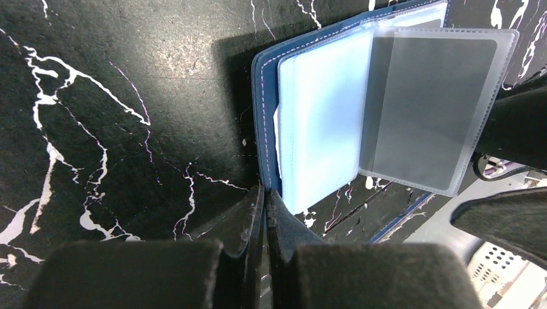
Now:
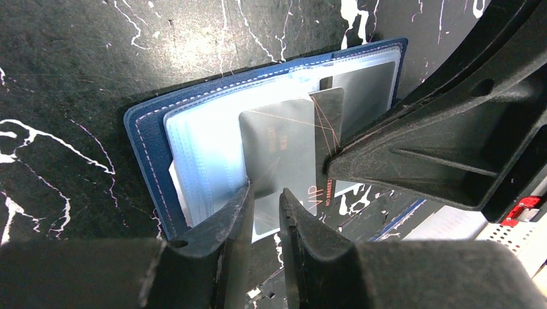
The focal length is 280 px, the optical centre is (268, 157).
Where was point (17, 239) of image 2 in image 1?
[57, 191]
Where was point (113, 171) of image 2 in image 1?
[149, 122]
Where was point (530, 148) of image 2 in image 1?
out of view
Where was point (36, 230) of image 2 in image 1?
[75, 181]
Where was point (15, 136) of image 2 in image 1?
[57, 75]
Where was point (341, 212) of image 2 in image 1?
[367, 186]
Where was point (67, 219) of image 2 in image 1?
[104, 172]
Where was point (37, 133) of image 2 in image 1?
[77, 74]
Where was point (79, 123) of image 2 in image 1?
[117, 66]
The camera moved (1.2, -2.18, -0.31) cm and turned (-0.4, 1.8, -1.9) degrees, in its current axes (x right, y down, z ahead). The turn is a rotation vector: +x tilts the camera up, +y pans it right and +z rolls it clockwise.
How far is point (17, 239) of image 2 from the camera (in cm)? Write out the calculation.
In image 1: (57, 191)
Lens distortion: small
With the camera's turn undone = (57, 191) rotated by (0.4, -1.8, 1.9) degrees = (42, 183)
Disparity in y = 183 - 239 = -56 px
Pixels from centre = 183 - 157 = 26 px
Depth = (focal length * move down - pixels from centre * move ahead) / disparity = (280 * (-2.18) - 26 * (-0.31)) / (-56) = (-610.4 - (-8.06)) / (-56) = -602.34 / (-56) = 10.8 cm
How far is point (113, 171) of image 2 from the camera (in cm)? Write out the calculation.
In image 1: (149, 122)
Lens distortion: small
With the camera's turn undone = (149, 122) rotated by (0.4, -1.8, 1.9) degrees = (140, 115)
Disparity in y = 115 - 171 = -56 px
Pixels from centre = 115 - 157 = -42 px
Depth = (focal length * move down - pixels from centre * move ahead) / disparity = (280 * (-2.18) - (-42) * (-0.31)) / (-56) = (-610.4 - 13.02) / (-56) = -623.42 / (-56) = 11.1 cm
